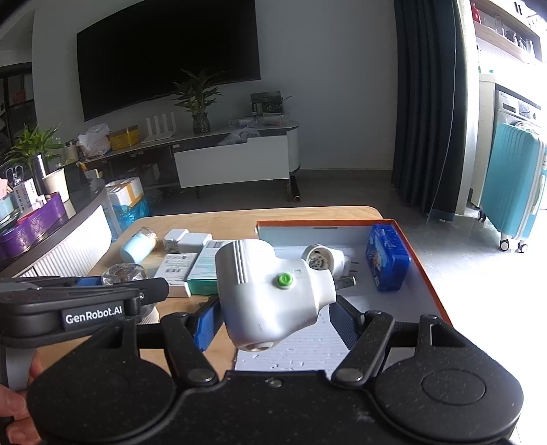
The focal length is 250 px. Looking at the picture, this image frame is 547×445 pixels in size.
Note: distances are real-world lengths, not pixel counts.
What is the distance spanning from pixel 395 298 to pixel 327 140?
1436mm

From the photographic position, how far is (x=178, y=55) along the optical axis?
1.169 metres

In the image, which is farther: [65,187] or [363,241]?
[65,187]

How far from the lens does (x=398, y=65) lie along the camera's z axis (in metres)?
1.122

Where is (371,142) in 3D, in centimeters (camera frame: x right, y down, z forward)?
(62.6, -64.3, 150.9)

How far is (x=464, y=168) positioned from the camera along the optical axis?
1005mm

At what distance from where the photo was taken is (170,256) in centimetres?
37.1

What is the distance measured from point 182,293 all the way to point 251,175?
103.2 centimetres

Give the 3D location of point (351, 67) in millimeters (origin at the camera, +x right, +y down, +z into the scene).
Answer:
(461, -1062, 1256)

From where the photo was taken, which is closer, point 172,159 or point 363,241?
point 363,241

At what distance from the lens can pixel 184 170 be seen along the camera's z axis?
125.9cm

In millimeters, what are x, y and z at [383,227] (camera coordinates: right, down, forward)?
(153, -18, 342)

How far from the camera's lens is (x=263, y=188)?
1595mm

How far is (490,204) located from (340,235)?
1271mm

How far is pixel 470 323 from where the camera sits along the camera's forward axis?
627 millimetres

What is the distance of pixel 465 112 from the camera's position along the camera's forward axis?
0.827 metres

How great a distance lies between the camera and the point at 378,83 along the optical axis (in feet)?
4.227

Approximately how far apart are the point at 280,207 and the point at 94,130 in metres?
1.360

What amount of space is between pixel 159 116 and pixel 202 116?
1.296 feet

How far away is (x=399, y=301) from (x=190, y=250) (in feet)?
1.072

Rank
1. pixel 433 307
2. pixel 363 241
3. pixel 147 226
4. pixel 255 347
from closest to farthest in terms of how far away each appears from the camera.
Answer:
pixel 255 347
pixel 433 307
pixel 363 241
pixel 147 226

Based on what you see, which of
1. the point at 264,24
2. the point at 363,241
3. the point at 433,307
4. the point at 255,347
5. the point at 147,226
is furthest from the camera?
the point at 264,24

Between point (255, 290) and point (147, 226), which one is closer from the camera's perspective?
point (255, 290)
